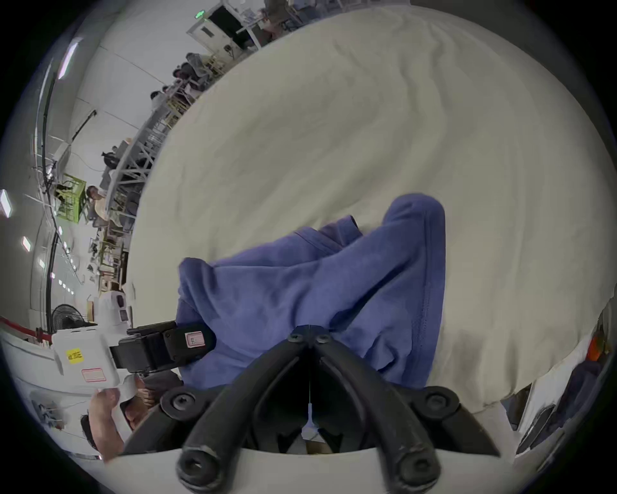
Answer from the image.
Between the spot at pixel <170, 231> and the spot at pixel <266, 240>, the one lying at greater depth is the spot at pixel <170, 231>.
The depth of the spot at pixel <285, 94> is 28.1 cm.
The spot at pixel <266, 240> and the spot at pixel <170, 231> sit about 34.5 cm from each other.
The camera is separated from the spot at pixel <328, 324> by 14.3 cm.
